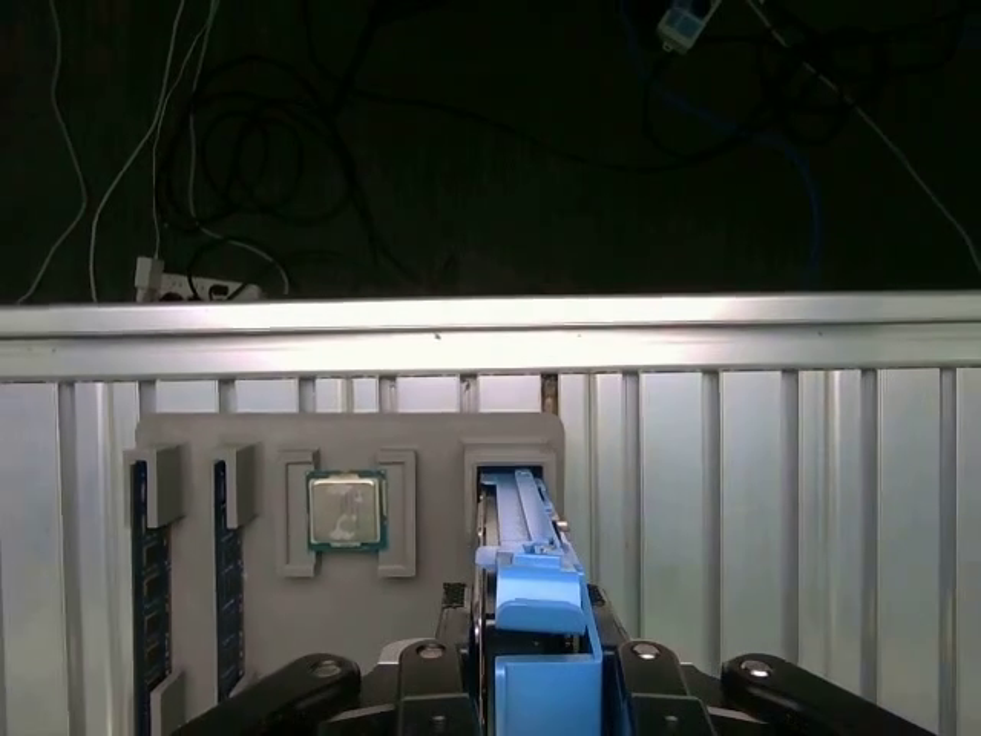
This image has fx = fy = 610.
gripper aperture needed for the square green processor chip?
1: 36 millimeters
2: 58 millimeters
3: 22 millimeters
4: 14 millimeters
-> 1
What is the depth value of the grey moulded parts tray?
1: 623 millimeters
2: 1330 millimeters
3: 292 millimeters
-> 3
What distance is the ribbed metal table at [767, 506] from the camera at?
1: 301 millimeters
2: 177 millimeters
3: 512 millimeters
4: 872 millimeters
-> 1
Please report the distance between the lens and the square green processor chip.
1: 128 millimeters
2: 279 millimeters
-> 2
